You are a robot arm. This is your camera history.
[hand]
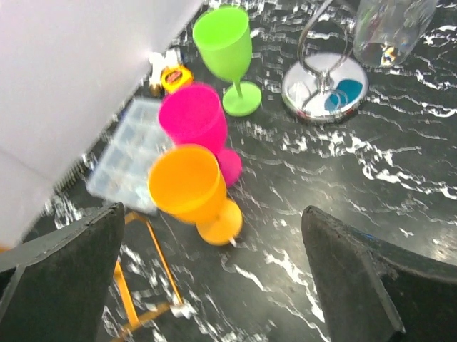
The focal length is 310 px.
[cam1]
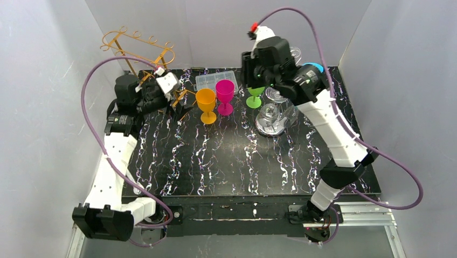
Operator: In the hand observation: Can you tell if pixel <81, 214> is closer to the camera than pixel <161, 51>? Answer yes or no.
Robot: Yes
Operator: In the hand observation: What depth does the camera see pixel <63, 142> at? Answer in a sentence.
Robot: Along the camera's viewing axis, pixel <63, 142> is 0.577 m out.
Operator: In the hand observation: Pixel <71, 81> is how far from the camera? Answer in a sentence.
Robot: Seen from the camera, pixel <71, 81> lies at a depth of 0.547 m.
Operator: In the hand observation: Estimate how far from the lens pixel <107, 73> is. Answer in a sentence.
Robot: The range from the camera to pixel <107, 73> is 0.603 m.
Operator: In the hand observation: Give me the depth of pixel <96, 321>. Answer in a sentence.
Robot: The camera is separated from pixel <96, 321> by 0.114 m.
